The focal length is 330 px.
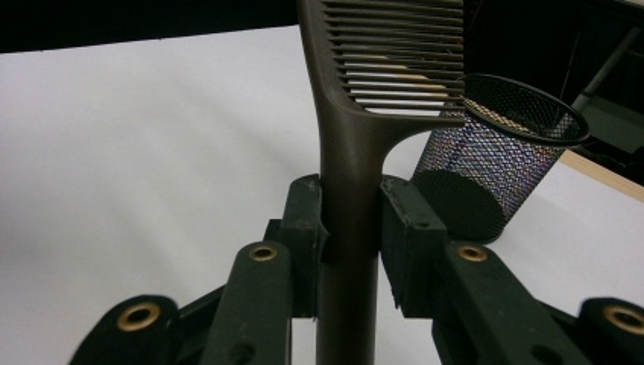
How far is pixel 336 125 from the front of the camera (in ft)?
0.261

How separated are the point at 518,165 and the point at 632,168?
0.998m

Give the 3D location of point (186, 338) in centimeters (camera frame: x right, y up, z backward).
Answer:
(-2.5, -2.9, -6.1)

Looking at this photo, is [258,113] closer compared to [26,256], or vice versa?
[26,256]

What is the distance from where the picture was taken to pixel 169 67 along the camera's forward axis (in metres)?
0.380

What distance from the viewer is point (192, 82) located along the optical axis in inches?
14.30

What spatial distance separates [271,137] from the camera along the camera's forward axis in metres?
0.310

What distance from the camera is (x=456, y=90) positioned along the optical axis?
0.274ft

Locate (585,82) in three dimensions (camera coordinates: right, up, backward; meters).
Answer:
(1.144, 0.429, -1.418)

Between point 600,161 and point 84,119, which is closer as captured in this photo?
point 84,119

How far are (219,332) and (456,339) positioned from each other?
4.4cm

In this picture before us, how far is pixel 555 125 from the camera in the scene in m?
0.224

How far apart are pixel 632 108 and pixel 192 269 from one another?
1893 mm

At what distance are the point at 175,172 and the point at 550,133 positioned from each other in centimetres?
27.3

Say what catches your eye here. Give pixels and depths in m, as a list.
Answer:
- brown comb (345, 143): 0.080 m

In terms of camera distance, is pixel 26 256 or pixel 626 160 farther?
pixel 626 160

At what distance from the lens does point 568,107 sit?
221 millimetres

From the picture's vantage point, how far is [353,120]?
0.260 feet
